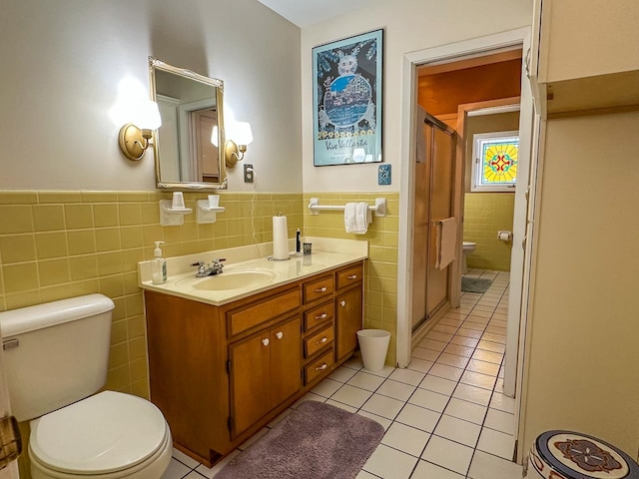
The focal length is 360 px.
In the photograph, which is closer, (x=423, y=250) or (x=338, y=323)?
(x=338, y=323)

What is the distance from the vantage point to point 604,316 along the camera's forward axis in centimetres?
138

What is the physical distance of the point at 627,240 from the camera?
4.33 feet

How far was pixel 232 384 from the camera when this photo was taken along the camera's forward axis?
1.64 meters

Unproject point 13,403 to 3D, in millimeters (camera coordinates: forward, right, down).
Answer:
(1328, -1115, 599)

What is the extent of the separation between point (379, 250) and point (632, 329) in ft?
4.90

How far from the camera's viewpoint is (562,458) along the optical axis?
3.77ft

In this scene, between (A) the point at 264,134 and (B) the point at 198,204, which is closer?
(B) the point at 198,204

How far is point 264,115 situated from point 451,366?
2.22 m

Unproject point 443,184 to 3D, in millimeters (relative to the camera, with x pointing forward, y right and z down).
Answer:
(3488, 1190, -530)

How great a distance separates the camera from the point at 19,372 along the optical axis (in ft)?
4.33

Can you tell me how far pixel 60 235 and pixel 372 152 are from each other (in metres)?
1.88

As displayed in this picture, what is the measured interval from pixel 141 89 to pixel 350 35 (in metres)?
1.50

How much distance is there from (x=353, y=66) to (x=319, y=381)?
2147mm

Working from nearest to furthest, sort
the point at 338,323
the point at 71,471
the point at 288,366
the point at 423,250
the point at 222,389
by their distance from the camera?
1. the point at 71,471
2. the point at 222,389
3. the point at 288,366
4. the point at 338,323
5. the point at 423,250

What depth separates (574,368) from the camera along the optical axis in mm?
1435

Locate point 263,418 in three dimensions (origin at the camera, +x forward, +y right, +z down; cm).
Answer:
(184, -28, 90)

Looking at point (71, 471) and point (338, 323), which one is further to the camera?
point (338, 323)

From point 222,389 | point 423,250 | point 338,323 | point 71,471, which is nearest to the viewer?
point 71,471

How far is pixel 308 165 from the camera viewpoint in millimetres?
2871

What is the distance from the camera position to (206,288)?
1918mm

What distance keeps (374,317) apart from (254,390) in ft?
3.97

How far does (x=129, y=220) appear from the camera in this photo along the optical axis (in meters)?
1.77
